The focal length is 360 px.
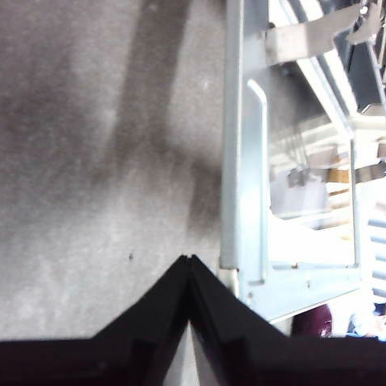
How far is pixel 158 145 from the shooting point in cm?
19.5

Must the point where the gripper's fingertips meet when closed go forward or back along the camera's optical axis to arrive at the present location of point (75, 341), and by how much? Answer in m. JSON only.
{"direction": "back", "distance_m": 0.066}

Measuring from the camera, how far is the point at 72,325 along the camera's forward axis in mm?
161

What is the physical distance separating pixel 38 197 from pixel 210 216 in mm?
133

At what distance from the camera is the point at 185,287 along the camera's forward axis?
4.24 inches

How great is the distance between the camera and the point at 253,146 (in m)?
0.144

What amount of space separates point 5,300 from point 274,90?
236mm

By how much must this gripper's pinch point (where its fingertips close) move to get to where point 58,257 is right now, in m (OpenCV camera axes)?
(-0.055, -0.003, 0.027)

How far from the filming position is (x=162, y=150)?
19.8 cm

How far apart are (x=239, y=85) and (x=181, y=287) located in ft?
0.259

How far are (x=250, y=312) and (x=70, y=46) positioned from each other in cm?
11.8

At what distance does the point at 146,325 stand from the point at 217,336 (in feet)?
0.055

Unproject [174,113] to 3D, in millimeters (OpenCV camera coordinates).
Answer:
(-10, -44, 202)

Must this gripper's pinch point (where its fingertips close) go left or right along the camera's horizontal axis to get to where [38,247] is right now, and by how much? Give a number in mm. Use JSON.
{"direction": "left", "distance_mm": 59}

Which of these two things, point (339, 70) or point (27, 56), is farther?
point (339, 70)

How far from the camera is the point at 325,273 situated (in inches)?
10.19

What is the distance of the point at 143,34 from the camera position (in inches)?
6.85

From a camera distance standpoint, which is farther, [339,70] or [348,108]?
[348,108]

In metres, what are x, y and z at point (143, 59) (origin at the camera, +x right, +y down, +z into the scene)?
(-0.024, -0.065, 0.176)

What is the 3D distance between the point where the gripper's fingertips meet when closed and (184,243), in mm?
104

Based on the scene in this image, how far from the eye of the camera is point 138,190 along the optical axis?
18.5 centimetres

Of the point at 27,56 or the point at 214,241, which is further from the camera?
the point at 214,241

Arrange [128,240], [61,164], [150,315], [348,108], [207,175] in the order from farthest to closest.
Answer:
[348,108] > [207,175] > [128,240] > [61,164] > [150,315]

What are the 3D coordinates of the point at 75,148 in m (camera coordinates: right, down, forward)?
(-0.048, -0.018, 0.150)

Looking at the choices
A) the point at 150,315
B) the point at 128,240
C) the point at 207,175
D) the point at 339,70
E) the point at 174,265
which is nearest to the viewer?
the point at 150,315

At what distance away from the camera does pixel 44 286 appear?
0.479 feet

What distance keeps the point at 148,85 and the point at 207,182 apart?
3.23 inches
